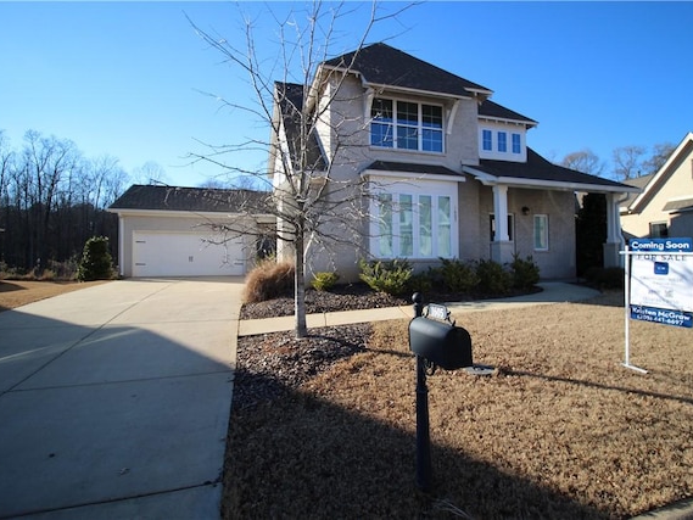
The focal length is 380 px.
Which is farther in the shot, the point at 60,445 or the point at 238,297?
the point at 238,297

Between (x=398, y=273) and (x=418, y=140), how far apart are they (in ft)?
18.0

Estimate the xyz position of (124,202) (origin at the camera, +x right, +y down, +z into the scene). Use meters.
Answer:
(-11.62, -3.01, 20.15)

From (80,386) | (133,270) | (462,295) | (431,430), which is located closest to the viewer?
(431,430)

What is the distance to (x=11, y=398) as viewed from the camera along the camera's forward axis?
15.1ft

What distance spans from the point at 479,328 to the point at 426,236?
225 inches

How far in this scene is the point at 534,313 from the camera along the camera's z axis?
27.0 feet

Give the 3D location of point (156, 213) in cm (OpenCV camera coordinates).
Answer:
(-978, -239, 1977)

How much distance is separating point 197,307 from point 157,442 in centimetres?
669

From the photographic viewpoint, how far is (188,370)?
17.8ft

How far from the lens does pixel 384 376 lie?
4.82 m

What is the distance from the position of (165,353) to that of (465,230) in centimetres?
1041

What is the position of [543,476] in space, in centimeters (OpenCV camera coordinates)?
(150, 164, 284)

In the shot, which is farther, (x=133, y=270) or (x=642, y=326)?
(x=133, y=270)

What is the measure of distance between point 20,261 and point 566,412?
44.7 metres

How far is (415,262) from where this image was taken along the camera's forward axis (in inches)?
474

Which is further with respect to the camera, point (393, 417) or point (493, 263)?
point (493, 263)

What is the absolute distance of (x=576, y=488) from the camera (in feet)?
8.86

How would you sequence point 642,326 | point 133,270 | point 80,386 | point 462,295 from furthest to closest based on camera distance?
point 133,270 → point 462,295 → point 642,326 → point 80,386

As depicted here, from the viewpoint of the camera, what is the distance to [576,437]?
10.9ft

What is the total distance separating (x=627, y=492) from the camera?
2.67m

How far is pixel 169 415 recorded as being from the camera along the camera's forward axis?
4.11 meters

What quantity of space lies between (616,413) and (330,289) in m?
7.91
